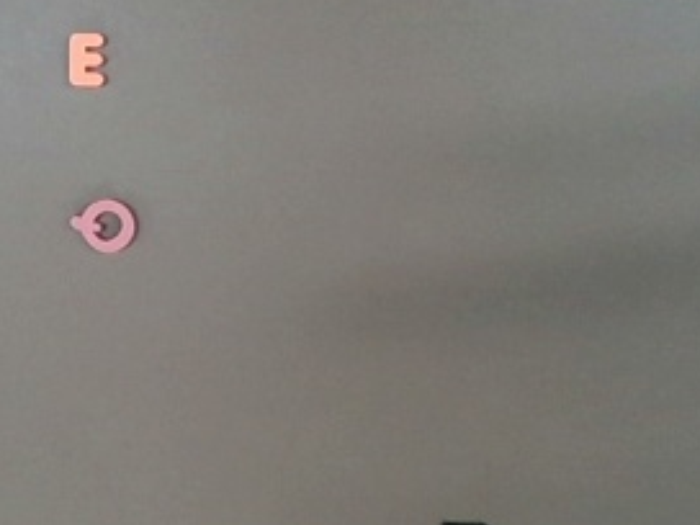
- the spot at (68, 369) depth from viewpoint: 613 mm
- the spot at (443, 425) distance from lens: 643 mm
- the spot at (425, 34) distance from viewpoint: 599 mm
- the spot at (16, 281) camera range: 600 mm
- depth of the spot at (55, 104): 583 mm
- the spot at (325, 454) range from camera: 639 mm
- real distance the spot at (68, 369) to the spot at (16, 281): 64 mm
